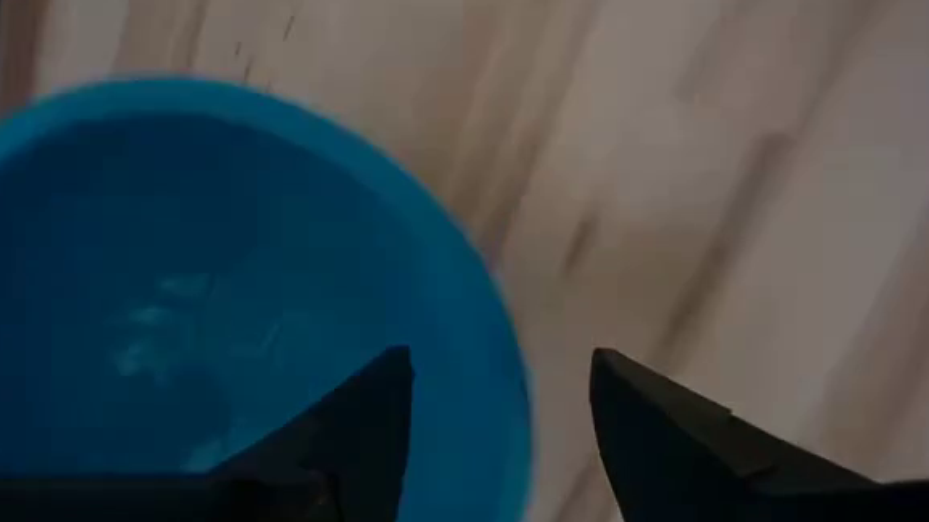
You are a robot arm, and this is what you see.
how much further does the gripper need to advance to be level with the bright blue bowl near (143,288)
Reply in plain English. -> Around 1.8 inches to go.
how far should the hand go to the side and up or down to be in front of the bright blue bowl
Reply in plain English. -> 4.1 inches left and 0.1 inches up should do it.
